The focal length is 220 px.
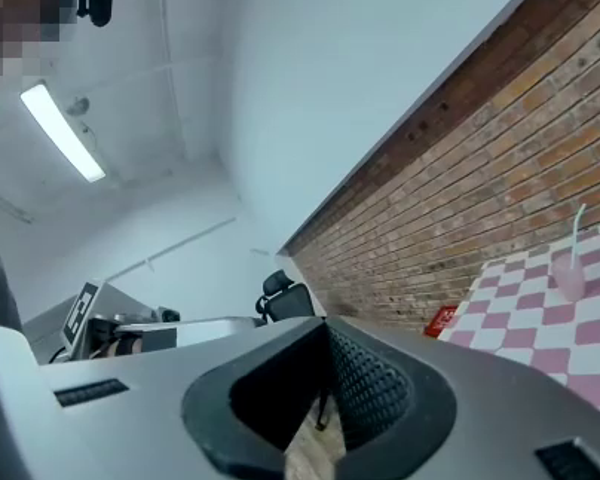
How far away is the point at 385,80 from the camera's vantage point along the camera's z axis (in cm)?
63.2

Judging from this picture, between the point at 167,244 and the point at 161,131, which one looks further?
the point at 167,244

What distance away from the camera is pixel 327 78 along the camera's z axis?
84.1 centimetres

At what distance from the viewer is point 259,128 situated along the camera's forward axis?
1647 millimetres

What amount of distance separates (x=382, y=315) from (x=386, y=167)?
1262 mm

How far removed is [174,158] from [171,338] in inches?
136.19

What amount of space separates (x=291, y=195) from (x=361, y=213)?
62.0 centimetres

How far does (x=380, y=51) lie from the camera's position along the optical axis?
1.891 feet

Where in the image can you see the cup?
(568, 274)

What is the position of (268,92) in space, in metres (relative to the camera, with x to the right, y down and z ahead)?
(-0.233, -0.962, 1.292)

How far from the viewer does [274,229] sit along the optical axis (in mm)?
2577

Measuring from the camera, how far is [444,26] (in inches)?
14.66

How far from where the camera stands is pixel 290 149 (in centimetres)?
141.9

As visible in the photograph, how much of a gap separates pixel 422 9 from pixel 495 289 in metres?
0.924

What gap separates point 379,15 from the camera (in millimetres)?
495

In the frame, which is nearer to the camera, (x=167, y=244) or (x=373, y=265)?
(x=373, y=265)

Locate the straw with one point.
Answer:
(576,223)

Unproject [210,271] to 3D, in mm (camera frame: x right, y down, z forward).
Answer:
(-1166, 418, 2876)

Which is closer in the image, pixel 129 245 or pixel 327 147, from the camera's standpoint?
pixel 327 147
